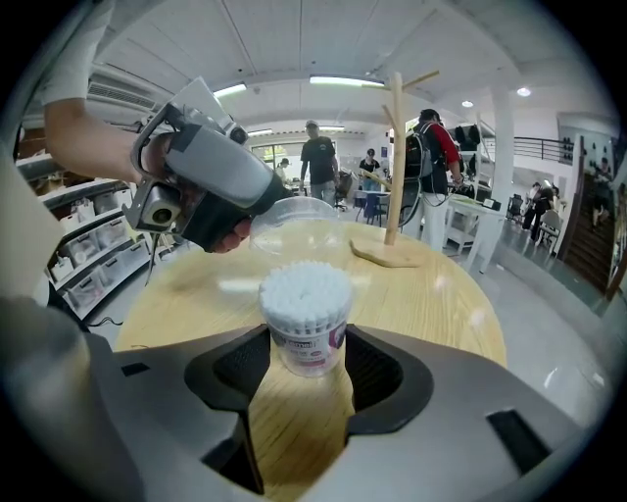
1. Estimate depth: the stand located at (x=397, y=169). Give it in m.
Estimated at 0.224 m.
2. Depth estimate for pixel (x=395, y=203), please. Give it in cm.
Pixel (x=395, y=203) sits about 25.2 cm away.
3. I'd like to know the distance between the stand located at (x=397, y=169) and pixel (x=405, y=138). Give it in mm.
Around 58 mm, point to point.
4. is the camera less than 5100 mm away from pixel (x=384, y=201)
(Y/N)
Y
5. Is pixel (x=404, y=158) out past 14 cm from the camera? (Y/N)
Y
